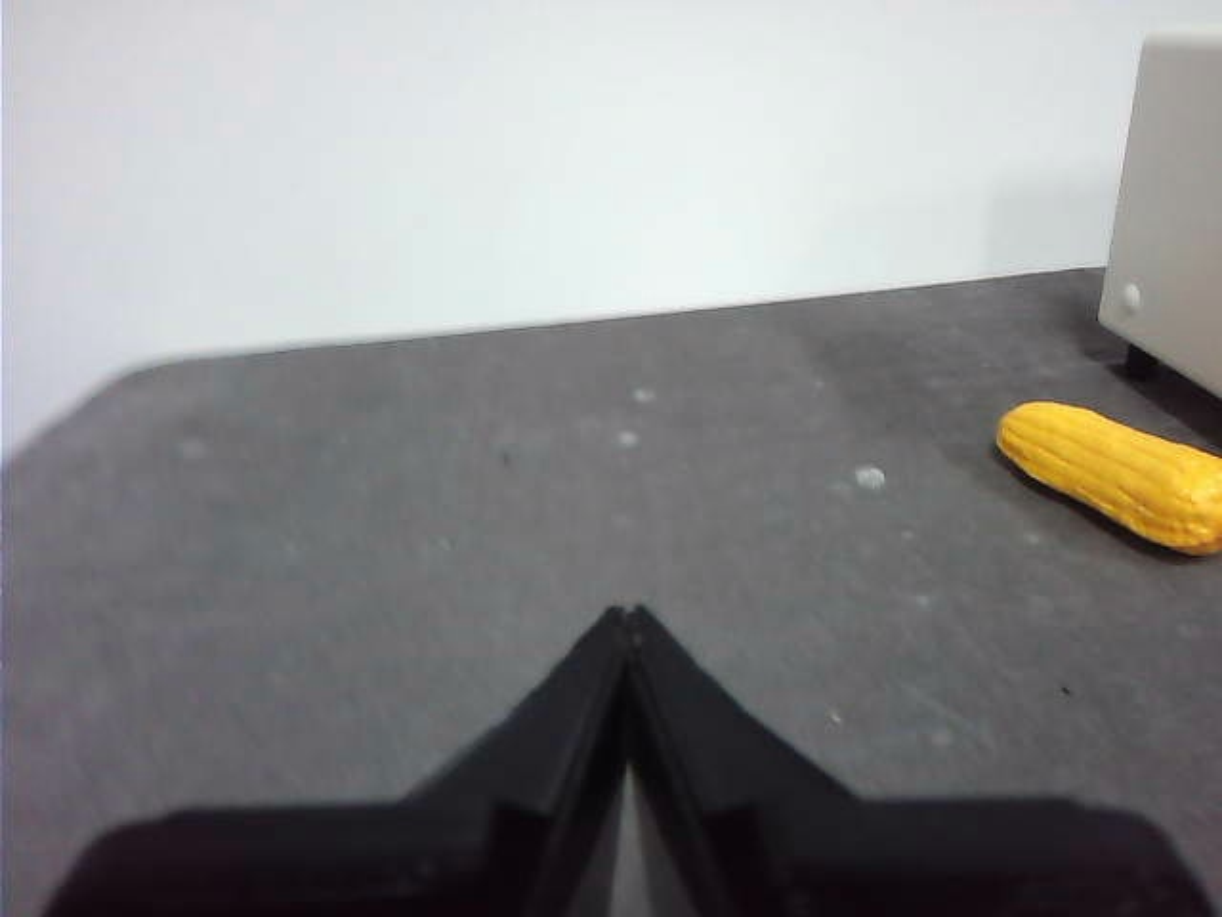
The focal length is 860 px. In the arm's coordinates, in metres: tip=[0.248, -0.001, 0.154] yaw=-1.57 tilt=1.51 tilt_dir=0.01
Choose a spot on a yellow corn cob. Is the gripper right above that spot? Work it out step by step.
Yellow corn cob: pixel (1156, 486)
Spot straight below the gripper: below the image
Gap right in the image ≈ 0.219 m
Gap up in the image ≈ 0.237 m
Image right, in the arm's axes = (cos(yaw), sin(yaw)) = (cos(-1.57), sin(-1.57)) = (0.001, -1.000)
Image up, in the arm's axes = (-sin(yaw), cos(yaw)) = (1.000, 0.001)
Move = gap right * image right + gap up * image up = 0.219 * (0.001, -1.000) + 0.237 * (1.000, 0.001) = (0.237, -0.219) m
Goal = tip + move = (0.248, -0.001) + (0.237, -0.219) = (0.485, -0.220) m
Distance to move = sqrt(0.237^2 + (-0.219)^2) = 0.323 m
Lined up (within 0.02 m)? 0.323 >= 0.02, so no
